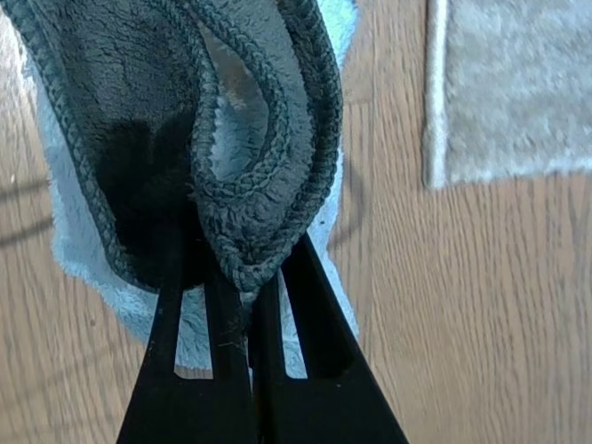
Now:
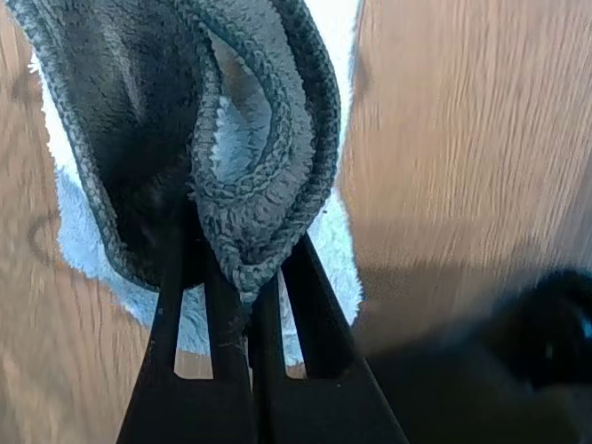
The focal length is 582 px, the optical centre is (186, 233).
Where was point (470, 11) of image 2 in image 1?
[489, 321]
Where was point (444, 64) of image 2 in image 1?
[469, 373]
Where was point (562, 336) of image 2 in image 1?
out of view
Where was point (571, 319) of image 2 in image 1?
out of view
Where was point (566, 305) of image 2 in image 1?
out of view
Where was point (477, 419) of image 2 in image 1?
out of view
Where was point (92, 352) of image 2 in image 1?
out of view
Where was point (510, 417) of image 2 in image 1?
out of view
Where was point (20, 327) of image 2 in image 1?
out of view
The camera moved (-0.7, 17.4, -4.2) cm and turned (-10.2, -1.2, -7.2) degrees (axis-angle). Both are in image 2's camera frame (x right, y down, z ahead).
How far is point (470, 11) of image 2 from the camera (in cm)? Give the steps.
Match in image 1: (489, 321)
Lens distortion: small
With the camera's turn undone = (489, 321) rotated by (10.2, 1.2, 7.2) degrees = (493, 255)
Disparity in y = 255 - 11 = 244 px
Pixels from centre = 255 - 233 = 22 px
Depth = (focal length * move down - pixels from centre * move ahead) / disparity = (582 * 17.4 - 22 * (-4.2)) / 244 = (10126.8 - (-92.4)) / 244 = 10219.2 / 244 = 41.9 cm
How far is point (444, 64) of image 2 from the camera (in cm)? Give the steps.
Match in image 1: (469, 373)
Lens distortion: small
With the camera's turn undone = (469, 373) rotated by (10.2, 1.2, 7.2) degrees = (462, 302)
Disparity in y = 302 - 64 = 238 px
Pixels from centre = 302 - 233 = 69 px
Depth = (focal length * move down - pixels from centre * move ahead) / disparity = (582 * 17.4 - 69 * (-4.2)) / 238 = (10126.8 - (-289.8)) / 238 = 10416.6 / 238 = 43.8 cm
